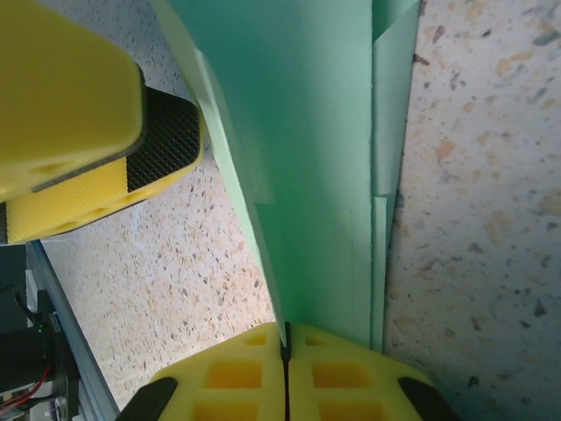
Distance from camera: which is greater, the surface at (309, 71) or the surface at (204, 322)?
The surface at (204, 322) is farther.
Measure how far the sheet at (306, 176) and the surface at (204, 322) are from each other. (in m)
I get 0.087 m.
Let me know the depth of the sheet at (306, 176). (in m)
Maybe 0.085 m.
